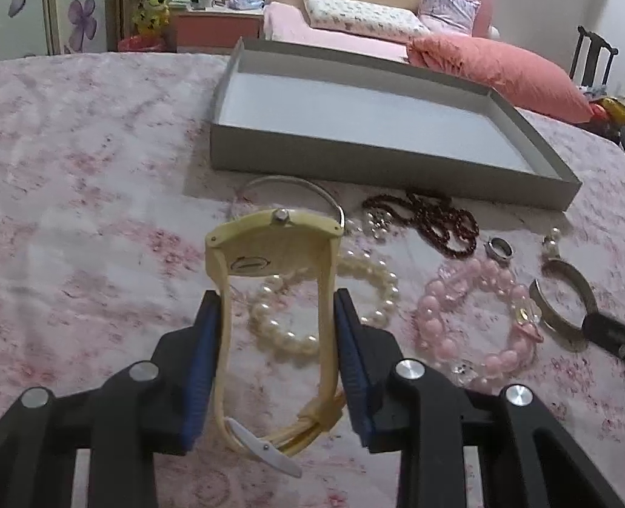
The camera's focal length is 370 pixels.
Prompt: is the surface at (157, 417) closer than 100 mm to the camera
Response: yes

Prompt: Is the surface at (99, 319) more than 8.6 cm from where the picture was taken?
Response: yes

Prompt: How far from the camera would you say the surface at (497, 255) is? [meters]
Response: 0.240 m

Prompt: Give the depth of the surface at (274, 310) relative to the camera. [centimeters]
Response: 18.2 cm

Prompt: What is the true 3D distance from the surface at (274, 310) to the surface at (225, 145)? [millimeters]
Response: 116 mm

